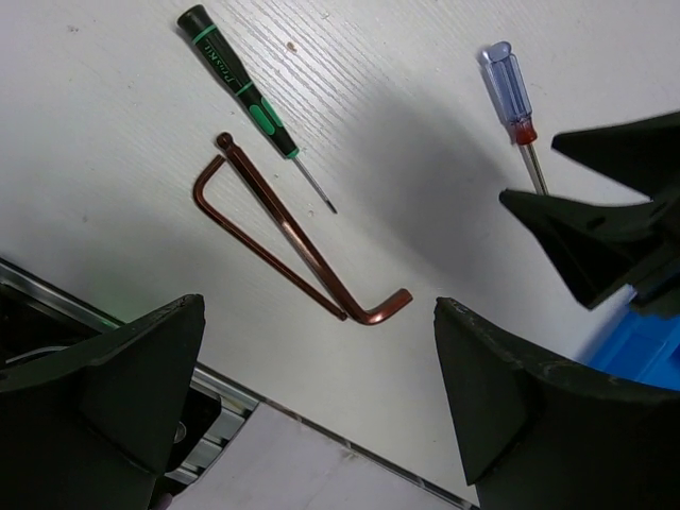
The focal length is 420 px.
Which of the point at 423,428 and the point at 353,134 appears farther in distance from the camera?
the point at 423,428

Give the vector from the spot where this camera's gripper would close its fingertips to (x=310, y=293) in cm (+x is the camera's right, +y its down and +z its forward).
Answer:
(-1.0, 0.8, 15.3)

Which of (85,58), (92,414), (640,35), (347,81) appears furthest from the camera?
(640,35)

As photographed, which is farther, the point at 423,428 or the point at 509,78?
the point at 423,428

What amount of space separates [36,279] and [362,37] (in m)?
0.255

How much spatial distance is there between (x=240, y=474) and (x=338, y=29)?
0.332 metres

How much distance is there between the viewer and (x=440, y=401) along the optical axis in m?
0.366

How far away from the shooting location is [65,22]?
224mm

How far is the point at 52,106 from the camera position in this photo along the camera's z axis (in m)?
0.233

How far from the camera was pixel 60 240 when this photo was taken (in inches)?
9.94

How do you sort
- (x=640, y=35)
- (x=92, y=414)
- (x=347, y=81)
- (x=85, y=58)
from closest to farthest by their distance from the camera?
(x=92, y=414)
(x=85, y=58)
(x=347, y=81)
(x=640, y=35)

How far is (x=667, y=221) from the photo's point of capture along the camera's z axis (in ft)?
0.455

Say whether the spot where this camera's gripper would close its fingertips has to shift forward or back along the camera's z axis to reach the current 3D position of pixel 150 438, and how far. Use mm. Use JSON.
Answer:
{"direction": "back", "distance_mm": 41}

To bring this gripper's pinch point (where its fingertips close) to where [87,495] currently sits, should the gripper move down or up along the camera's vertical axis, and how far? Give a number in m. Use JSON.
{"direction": "down", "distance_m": 0.031}

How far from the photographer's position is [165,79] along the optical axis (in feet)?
0.798

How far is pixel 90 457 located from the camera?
0.082 m

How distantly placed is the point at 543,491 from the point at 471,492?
39.8 centimetres

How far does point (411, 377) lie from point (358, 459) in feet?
0.279

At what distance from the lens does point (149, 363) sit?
10.7 centimetres

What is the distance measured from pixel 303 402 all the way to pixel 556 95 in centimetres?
30.6

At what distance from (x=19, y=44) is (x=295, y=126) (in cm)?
15.5

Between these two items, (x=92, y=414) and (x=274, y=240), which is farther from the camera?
(x=274, y=240)

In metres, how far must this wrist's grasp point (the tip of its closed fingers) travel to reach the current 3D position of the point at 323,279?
0.150

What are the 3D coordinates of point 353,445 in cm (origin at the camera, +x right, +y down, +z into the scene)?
(1.8, 15.9, 35.5)

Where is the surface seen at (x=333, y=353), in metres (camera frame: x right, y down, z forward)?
(0.001, 0.073, 0.324)

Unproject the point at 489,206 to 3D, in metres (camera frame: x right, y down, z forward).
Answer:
(0.122, -0.041, 0.324)

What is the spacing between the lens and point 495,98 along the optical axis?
30.0 cm
